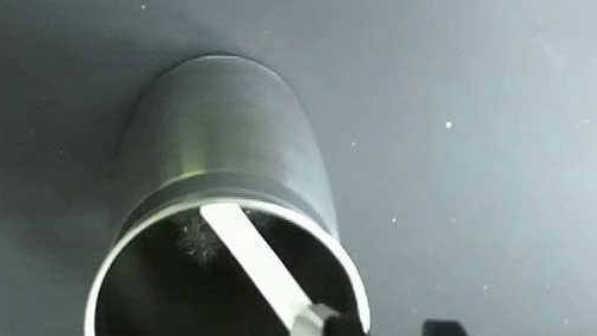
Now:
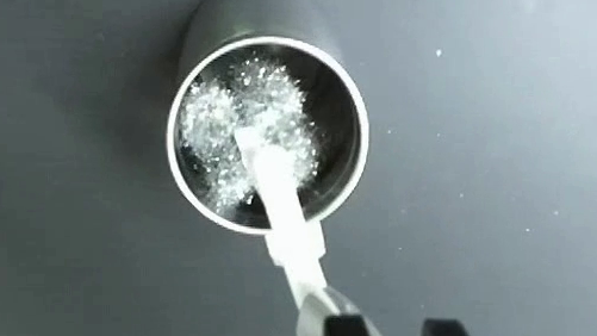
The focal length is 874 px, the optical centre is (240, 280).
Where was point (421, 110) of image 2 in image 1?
[430, 192]
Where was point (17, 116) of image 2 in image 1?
out of view
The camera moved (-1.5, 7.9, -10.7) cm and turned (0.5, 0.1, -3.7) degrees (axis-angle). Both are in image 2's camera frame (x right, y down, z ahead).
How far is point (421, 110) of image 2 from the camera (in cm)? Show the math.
Match in image 1: (430, 192)
Lens distortion: small
Corrected for the turn = (430, 192) rotated by (-0.5, -0.1, 3.7) degrees = (433, 212)
Parallax in y = 212 - 110 = 102 px
Pixels from centre = 212 - 280 = -68 px
Depth = (focal length * move down - pixels from centre * move ahead) / parallax = (874 * 7.9 - (-68) * (-10.7)) / 102 = (6904.6 - 727.6) / 102 = 6177 / 102 = 60.6 cm
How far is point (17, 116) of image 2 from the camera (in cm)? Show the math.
Match in image 1: out of view, so can't triangulate
Depth ≈ 59.4 cm
